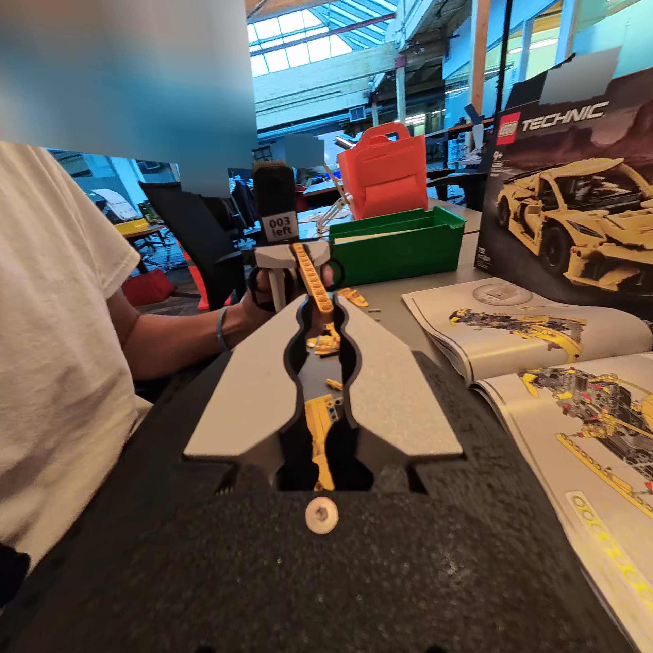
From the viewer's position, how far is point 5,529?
21.4 cm

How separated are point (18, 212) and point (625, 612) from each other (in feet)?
1.678

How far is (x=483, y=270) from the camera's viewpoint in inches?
21.63

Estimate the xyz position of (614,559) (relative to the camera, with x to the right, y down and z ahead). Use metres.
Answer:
(0.177, 0.143, 0.169)

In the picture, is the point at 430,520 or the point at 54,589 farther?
the point at 54,589

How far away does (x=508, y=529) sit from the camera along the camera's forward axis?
0.168 feet

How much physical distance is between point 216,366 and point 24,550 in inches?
11.58

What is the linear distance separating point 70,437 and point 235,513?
319mm

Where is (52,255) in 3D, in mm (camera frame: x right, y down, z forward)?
(-262, -67, 262)

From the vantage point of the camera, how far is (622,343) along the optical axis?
11.31 inches

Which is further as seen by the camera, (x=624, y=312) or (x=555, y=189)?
(x=555, y=189)

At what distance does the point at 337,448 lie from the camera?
0.223 m

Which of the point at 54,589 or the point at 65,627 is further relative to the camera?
the point at 54,589

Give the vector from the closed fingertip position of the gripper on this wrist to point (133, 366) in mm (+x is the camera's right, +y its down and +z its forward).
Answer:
(-281, 74, 247)

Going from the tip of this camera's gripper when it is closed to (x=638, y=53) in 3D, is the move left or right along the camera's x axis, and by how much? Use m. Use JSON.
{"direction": "right", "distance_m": 3.639}

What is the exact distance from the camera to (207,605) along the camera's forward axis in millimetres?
40

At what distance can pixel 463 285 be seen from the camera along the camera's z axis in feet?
1.703

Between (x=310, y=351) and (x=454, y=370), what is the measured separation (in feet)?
0.670

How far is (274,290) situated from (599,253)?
1.321 ft

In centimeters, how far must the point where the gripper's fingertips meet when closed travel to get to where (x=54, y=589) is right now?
28.2

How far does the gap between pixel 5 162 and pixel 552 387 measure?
1.719 feet

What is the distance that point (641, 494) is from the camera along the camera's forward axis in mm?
191

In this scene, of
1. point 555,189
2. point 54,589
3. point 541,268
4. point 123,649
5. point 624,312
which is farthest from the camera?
point 541,268

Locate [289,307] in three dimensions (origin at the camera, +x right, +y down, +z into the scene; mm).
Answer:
(-16, -8, 119)

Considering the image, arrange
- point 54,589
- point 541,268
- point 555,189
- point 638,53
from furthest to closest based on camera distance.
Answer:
1. point 638,53
2. point 541,268
3. point 555,189
4. point 54,589

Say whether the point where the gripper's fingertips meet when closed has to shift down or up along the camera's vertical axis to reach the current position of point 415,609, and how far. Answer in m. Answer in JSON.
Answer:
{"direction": "down", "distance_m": 0.056}

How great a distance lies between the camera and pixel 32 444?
234 millimetres
